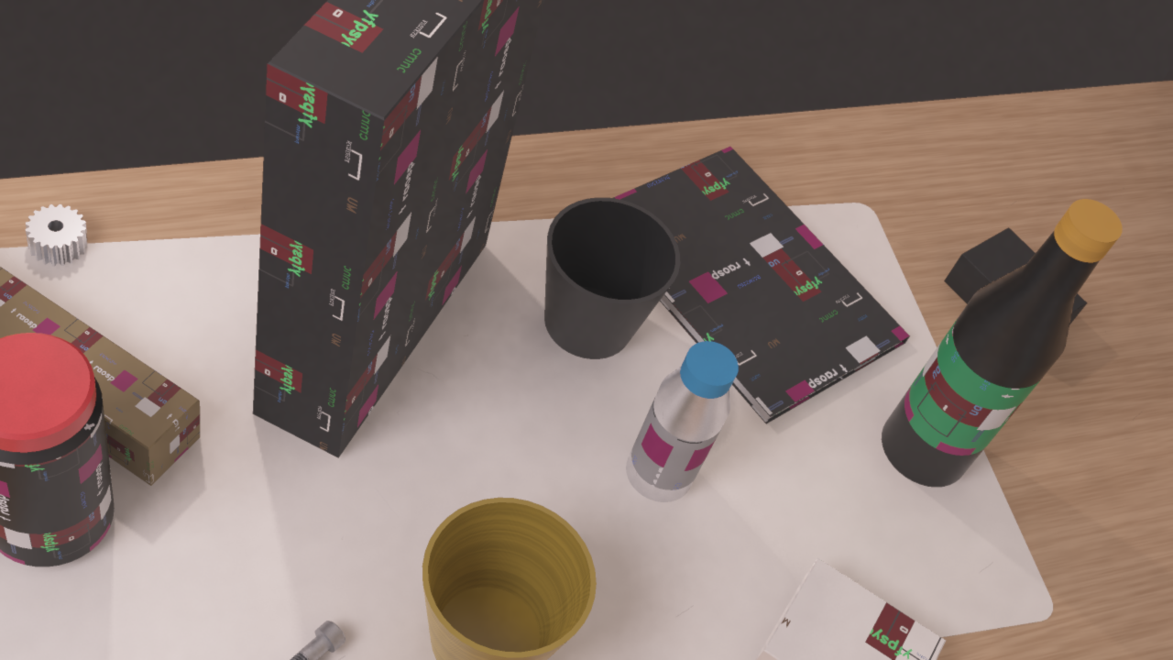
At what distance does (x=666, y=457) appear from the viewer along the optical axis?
0.831 meters

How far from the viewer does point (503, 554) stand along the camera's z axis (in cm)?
78.7

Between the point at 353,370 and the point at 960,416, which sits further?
the point at 960,416

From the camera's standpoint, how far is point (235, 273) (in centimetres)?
90.3

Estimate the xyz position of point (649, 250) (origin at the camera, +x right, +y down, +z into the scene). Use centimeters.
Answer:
(4.0, -5.1, 91.3)

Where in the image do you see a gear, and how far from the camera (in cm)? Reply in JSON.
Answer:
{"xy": [56, 235], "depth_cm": 87.1}

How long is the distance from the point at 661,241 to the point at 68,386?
14.88 inches

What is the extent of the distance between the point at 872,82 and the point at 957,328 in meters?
1.523

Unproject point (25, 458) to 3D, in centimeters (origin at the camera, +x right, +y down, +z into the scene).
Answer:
(-26.6, 6.1, 67.4)

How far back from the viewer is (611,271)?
940mm

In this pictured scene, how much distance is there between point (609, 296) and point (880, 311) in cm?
19.1

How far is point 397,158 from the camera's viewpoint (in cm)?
66.2

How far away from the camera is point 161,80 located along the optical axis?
1.975 meters

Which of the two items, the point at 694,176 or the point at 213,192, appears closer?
the point at 213,192

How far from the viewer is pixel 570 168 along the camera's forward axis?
3.346 feet

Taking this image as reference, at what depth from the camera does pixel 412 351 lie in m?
0.896

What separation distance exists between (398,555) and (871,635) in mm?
274

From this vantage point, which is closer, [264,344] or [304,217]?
[304,217]
